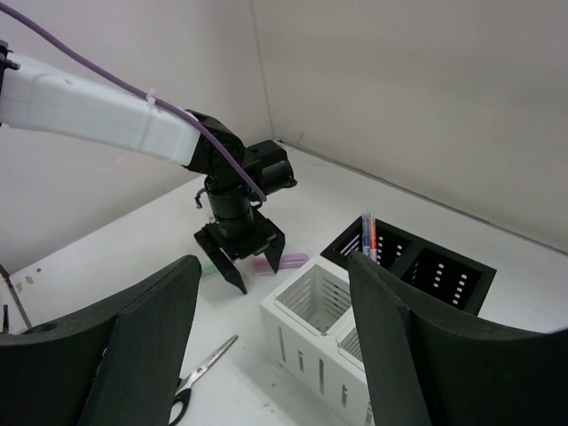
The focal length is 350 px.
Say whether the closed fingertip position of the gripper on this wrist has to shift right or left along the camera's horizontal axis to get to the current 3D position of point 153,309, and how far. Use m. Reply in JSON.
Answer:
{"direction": "left", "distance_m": 0.032}

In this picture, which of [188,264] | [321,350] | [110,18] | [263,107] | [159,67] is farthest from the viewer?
[263,107]

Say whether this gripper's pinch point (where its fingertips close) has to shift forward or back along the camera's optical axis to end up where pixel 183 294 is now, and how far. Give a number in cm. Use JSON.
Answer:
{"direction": "back", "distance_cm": 2.4}

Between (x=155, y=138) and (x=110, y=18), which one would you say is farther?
(x=110, y=18)

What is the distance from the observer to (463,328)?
0.228ft

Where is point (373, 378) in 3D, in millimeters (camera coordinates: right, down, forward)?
(27, 51, 109)

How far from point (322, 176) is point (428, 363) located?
2.601 feet

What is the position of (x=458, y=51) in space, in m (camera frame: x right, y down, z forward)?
(0.289, -0.273, 0.580)

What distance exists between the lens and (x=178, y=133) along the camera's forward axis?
0.38 m

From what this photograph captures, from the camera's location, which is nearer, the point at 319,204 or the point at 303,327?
the point at 303,327

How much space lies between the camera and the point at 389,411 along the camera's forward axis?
0.09 metres

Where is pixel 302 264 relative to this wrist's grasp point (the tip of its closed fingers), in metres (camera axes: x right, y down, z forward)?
(0.034, 0.067, 0.467)

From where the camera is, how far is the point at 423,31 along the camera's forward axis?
604mm

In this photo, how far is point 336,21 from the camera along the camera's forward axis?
0.72 meters

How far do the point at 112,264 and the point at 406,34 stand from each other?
69.7cm

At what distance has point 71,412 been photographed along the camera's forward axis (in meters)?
0.07

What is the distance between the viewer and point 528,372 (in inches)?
1.71

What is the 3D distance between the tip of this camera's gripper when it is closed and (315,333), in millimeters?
248

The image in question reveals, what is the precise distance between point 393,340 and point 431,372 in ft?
0.07

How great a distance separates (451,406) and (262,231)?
48.6 centimetres

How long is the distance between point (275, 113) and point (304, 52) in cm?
22.0

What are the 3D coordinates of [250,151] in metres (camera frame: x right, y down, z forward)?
(-0.049, -0.089, 0.488)

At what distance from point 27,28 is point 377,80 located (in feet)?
2.11

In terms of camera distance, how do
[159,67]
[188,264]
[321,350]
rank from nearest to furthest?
[188,264], [321,350], [159,67]

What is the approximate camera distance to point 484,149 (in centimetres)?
62.9

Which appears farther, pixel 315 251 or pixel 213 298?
pixel 315 251

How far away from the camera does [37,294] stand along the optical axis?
0.63m
